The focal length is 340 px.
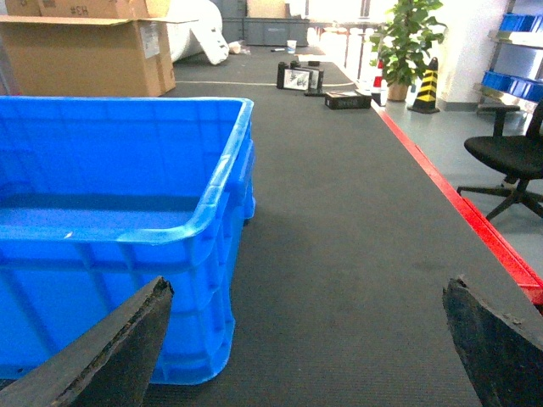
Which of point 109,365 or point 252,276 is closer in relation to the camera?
point 109,365

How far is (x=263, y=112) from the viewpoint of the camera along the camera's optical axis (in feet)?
3.475

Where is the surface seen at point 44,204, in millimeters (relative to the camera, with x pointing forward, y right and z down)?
(526, -364, -9)

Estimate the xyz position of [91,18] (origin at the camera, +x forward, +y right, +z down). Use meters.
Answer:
(1.031, -0.570, -0.590)

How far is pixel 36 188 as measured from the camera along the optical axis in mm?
550

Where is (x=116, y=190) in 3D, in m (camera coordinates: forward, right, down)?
(0.545, -0.259, -0.032)

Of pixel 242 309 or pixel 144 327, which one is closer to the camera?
pixel 144 327

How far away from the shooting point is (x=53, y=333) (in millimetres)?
262

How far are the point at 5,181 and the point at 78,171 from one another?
126 millimetres

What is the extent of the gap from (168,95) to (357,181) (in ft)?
2.807

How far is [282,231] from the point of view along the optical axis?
1.651 feet

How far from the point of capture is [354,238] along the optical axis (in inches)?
19.34

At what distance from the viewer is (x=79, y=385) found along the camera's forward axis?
0.062 meters

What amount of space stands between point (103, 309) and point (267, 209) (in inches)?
13.22

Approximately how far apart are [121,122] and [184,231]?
13.79 inches

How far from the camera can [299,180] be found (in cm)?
65.8

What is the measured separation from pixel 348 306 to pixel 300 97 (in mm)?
999

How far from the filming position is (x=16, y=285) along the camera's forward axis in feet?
0.766

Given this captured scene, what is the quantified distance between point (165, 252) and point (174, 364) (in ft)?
0.395

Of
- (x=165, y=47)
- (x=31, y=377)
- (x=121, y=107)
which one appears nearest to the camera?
(x=31, y=377)

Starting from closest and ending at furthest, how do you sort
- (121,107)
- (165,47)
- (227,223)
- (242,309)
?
1. (227,223)
2. (242,309)
3. (121,107)
4. (165,47)

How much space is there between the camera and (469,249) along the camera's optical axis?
0.475m

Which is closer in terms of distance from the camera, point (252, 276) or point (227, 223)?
point (227, 223)
